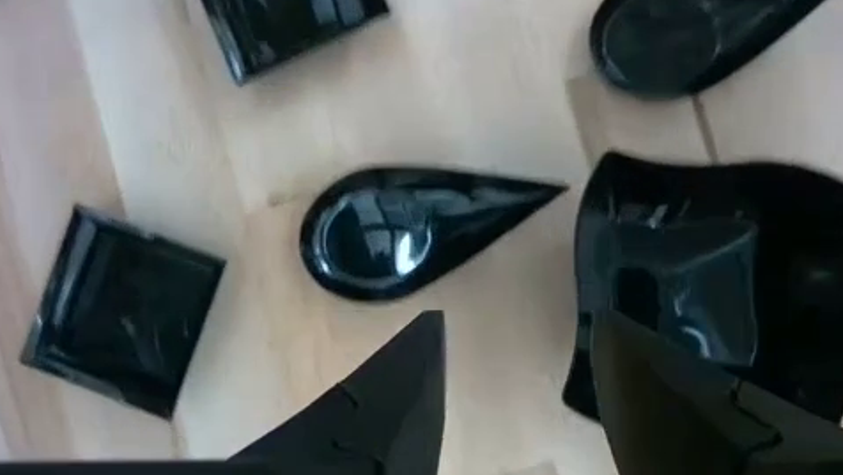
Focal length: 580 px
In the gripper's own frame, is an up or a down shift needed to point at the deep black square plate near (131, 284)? Down.
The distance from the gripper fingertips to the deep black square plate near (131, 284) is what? 17.7 cm.
